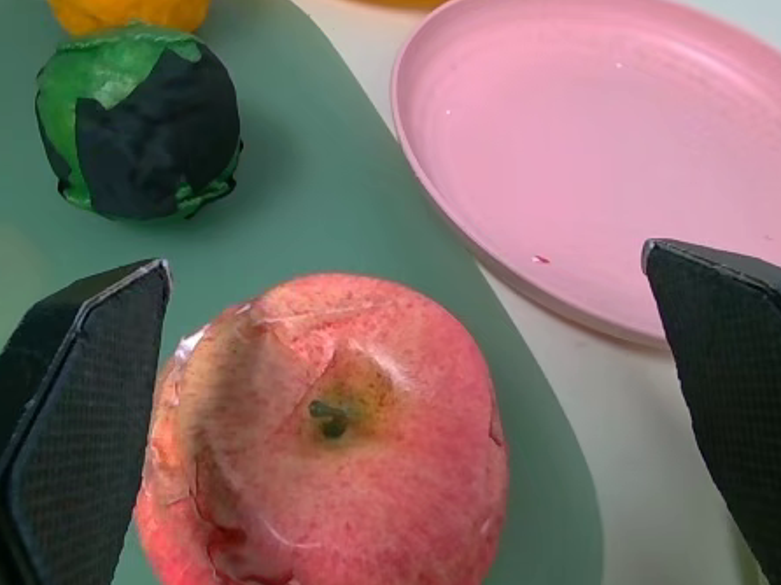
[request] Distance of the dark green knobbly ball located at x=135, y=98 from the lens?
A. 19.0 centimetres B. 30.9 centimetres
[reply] A
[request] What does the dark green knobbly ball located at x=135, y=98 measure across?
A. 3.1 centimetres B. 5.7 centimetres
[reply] B
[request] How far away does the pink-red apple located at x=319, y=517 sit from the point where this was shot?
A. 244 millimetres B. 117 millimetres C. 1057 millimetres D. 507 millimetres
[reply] B
